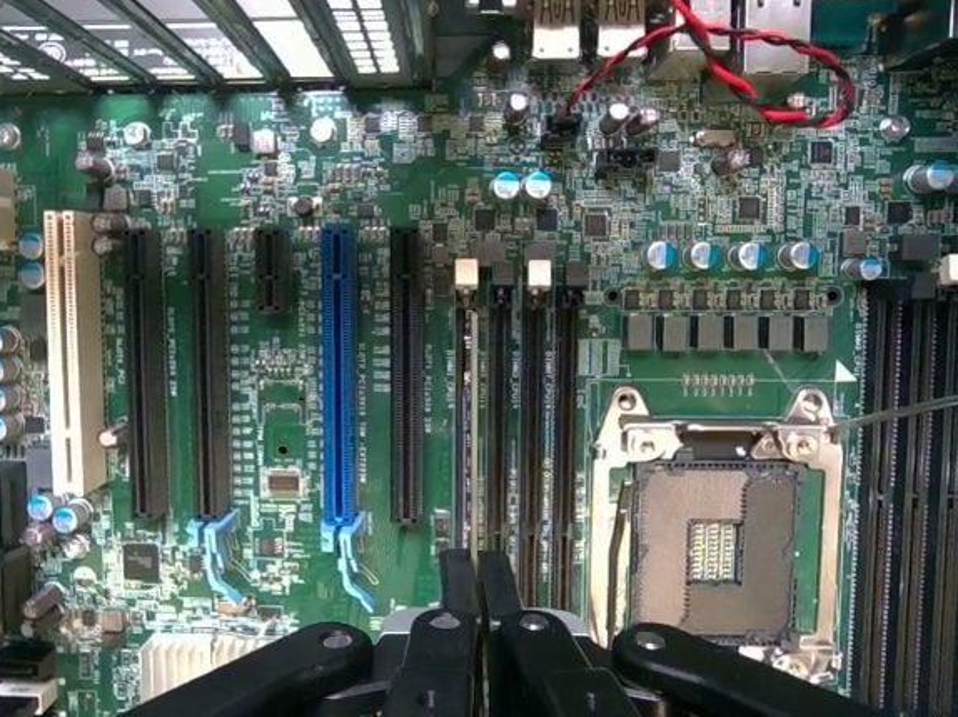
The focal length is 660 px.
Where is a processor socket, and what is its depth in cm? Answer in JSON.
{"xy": [716, 542], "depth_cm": 20.3}
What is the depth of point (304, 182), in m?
0.20
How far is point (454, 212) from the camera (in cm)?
20.2
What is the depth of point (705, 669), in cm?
8.8
